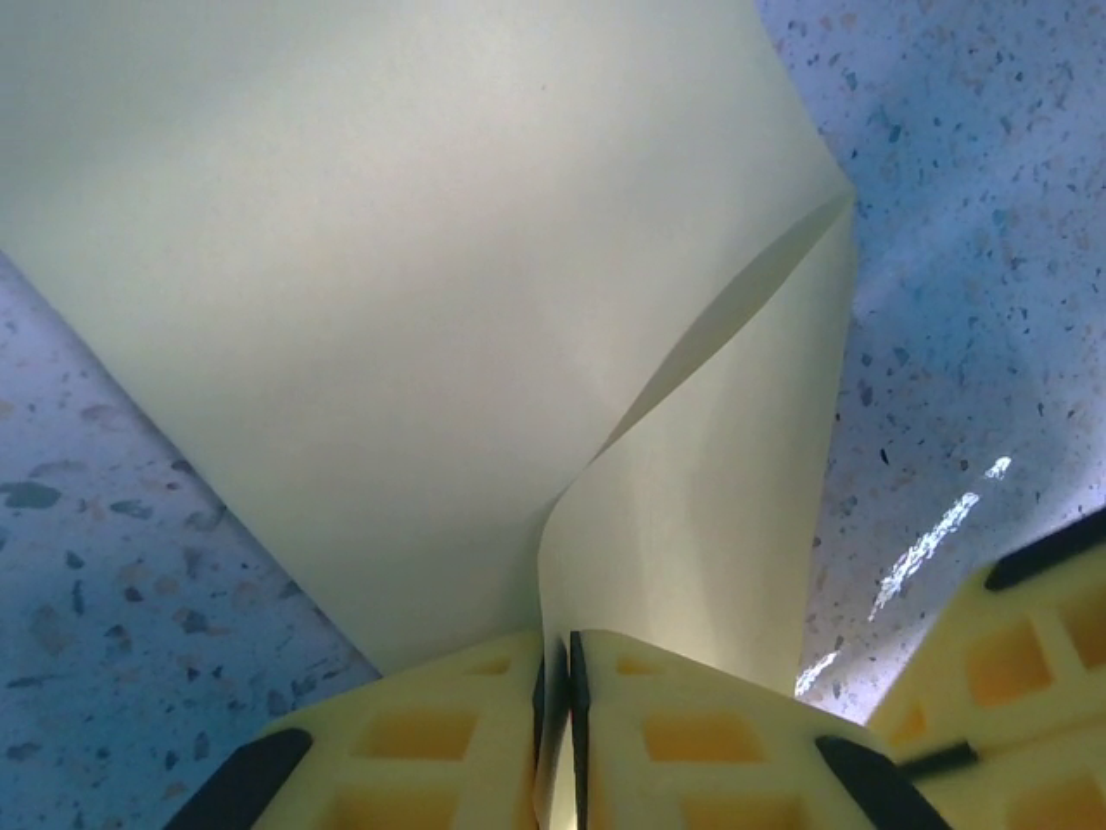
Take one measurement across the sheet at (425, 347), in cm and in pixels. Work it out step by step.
Actual span ≈ 10.2 cm
Edges: (90, 347), (842, 347)
Span in pixels = 842 − 90 = 752 px
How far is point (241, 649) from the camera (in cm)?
7.9
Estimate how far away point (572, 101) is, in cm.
8.8
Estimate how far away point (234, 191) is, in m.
0.075
